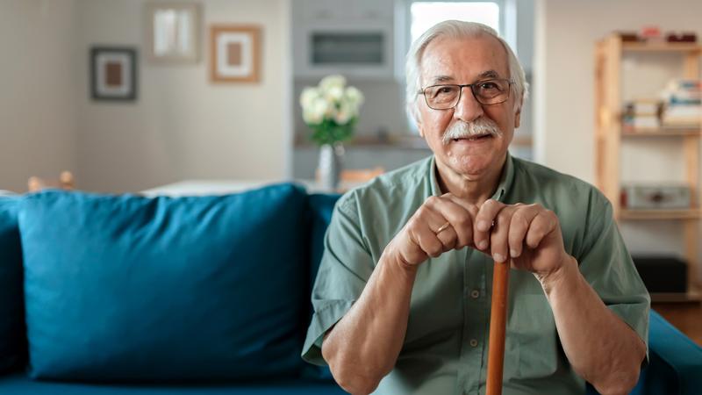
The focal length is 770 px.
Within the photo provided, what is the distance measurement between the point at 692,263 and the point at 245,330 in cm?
451

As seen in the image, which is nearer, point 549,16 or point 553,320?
point 553,320

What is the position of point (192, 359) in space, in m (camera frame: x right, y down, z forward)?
(-0.35, 0.36, 1.71)

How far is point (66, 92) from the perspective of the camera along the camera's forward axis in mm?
5703

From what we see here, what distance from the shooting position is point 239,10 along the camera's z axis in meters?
5.88

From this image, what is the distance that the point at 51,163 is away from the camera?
18.0 feet

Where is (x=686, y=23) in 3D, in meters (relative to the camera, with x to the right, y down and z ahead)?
(2.44, -1.27, 5.58)

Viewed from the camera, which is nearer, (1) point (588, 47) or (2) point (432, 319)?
(2) point (432, 319)

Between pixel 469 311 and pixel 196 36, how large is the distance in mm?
4908

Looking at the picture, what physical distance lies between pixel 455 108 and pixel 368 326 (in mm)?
417

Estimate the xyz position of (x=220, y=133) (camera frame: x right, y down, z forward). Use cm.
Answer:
(-102, -50, 597)

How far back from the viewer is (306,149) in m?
7.48

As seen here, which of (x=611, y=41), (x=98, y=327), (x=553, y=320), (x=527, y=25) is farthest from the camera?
(x=527, y=25)

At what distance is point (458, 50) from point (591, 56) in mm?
4617

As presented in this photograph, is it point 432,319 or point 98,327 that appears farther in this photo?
point 98,327

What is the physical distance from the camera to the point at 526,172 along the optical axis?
1507mm

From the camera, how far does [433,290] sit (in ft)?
4.70

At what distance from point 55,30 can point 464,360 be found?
4925 millimetres

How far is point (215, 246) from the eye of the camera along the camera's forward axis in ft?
5.70

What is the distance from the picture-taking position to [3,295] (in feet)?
5.91

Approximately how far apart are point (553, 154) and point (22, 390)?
4.65 meters

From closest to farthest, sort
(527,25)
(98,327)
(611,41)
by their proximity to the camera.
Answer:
1. (98,327)
2. (611,41)
3. (527,25)

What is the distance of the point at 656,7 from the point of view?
5.59 meters
